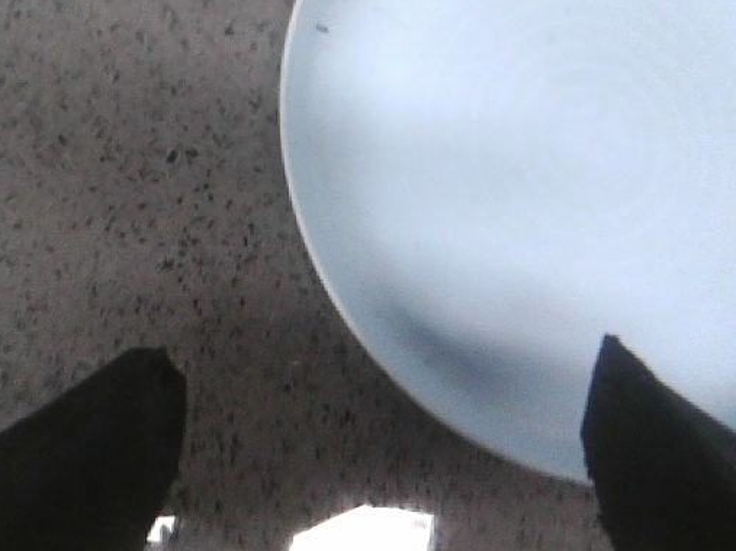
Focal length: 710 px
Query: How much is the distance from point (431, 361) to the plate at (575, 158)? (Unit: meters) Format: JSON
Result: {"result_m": 0.08}
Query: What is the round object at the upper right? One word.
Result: Plate
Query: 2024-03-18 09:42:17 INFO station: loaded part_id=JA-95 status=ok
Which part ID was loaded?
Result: JA-95
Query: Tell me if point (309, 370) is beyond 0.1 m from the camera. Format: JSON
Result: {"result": true}
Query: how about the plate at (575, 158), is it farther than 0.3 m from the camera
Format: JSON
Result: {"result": false}
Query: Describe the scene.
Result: A pale, round, shallow dish sits on a dark speckled surface, with part of it cut off by the frame. Two dark gripper fingers reach in from the lower corners. A bright white patch shows at the bottom edge.
